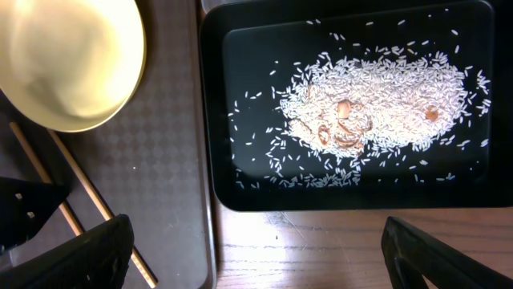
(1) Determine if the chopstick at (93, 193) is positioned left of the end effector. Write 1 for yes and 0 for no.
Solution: 1
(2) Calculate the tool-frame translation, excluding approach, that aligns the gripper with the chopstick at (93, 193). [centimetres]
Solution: 19.5 left, 11.3 down
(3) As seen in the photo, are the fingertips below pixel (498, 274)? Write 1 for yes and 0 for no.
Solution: 0
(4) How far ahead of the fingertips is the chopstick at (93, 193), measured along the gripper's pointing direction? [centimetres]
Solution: 18.4
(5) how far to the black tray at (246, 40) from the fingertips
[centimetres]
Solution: 21.7
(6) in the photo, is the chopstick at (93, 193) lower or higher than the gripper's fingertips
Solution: higher
